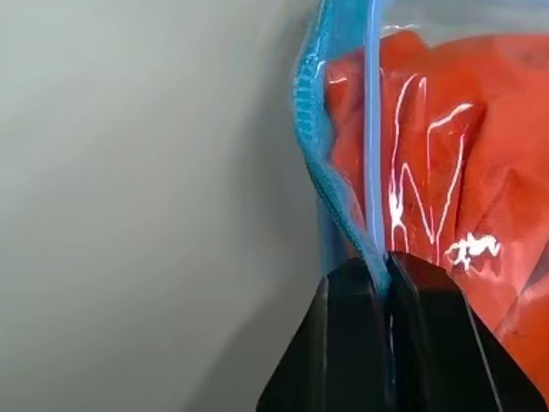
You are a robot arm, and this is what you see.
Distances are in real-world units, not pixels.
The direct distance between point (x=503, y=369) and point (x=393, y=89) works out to 6.9cm.
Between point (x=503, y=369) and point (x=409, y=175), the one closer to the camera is point (x=503, y=369).
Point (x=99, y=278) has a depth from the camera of 11.7cm.
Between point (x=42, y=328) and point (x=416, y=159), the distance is 7.8cm.
